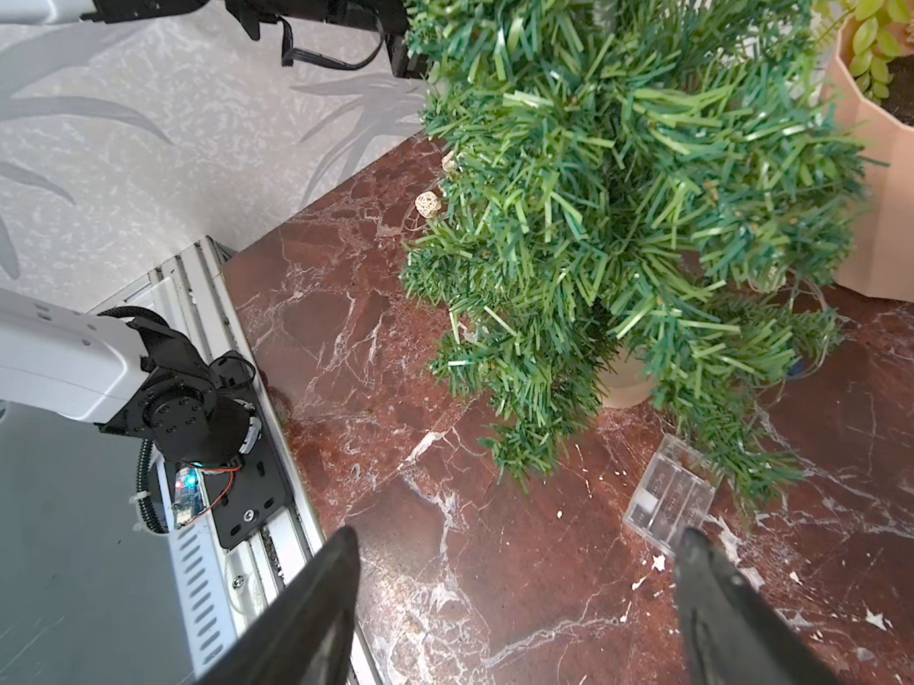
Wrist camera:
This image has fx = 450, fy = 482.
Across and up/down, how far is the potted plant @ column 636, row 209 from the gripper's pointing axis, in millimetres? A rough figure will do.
right 49 and up 34
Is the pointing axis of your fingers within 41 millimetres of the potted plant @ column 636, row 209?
No.
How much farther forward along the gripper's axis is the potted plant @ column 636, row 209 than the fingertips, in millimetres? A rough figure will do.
115
